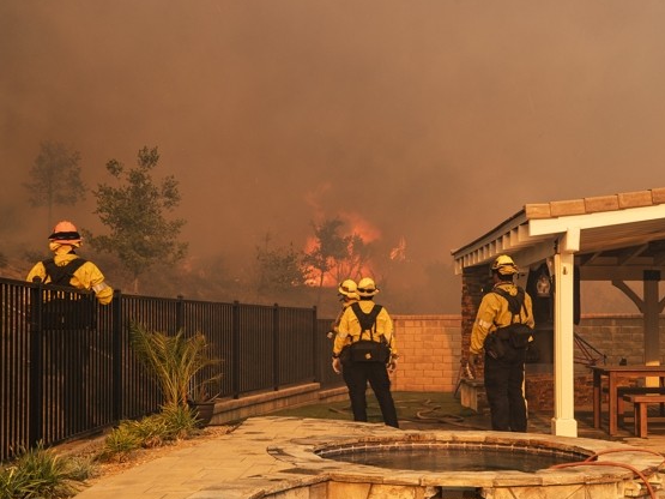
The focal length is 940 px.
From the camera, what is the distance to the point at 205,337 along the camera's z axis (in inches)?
519

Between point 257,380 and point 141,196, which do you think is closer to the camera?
point 257,380

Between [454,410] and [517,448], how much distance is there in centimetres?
727

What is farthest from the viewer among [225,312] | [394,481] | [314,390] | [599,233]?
[314,390]

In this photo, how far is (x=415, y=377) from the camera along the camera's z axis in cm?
2266

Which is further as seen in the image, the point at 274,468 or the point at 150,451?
the point at 150,451

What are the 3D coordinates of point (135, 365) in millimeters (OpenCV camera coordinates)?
(-2359, 1397, 11386)

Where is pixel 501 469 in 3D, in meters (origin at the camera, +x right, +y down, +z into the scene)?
(1.62, 2.11, 8.85)

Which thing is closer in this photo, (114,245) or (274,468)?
(274,468)

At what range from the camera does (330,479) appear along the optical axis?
708 centimetres

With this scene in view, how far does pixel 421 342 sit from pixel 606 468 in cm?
1532

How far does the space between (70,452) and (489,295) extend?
5.41 meters

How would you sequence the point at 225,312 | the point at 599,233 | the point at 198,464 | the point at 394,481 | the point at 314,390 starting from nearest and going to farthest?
1. the point at 394,481
2. the point at 198,464
3. the point at 599,233
4. the point at 225,312
5. the point at 314,390

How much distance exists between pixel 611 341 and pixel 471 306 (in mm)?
5718

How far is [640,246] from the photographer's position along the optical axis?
15.4 meters

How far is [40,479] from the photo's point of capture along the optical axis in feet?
22.0

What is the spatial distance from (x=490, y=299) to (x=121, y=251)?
40.8m

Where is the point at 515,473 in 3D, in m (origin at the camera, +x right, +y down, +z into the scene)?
(1.36, 1.66, 6.84)

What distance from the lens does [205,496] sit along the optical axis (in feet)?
21.1

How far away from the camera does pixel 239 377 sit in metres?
15.4

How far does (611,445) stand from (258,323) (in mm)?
8455

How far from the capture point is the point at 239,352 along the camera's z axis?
1536cm

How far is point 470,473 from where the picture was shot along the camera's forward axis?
6.80 metres
